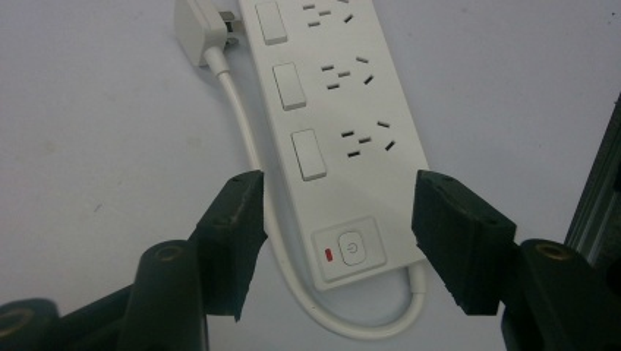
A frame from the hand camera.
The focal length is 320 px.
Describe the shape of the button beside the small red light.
It is rounded, set within a rectangular panel with rounded corners.
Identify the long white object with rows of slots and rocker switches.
It is a power strip with several sockets and switches.
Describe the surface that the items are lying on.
They are lying on a plain, pale, smooth-looking surface with a few small marks.
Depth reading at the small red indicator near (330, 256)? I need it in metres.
0.176
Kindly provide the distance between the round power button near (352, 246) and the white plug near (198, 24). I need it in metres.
0.156
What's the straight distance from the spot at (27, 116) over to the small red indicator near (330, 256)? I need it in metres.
0.208
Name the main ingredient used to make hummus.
Chickpeas
